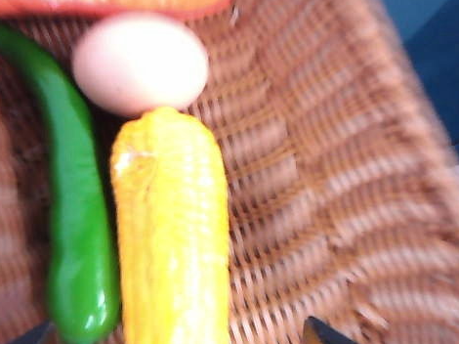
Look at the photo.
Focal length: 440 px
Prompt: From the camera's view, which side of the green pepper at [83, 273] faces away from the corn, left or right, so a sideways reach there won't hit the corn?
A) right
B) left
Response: B)

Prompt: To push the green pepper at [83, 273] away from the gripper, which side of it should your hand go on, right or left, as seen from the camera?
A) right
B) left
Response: A)

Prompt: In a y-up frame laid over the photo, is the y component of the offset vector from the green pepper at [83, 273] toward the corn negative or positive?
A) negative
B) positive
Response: B)

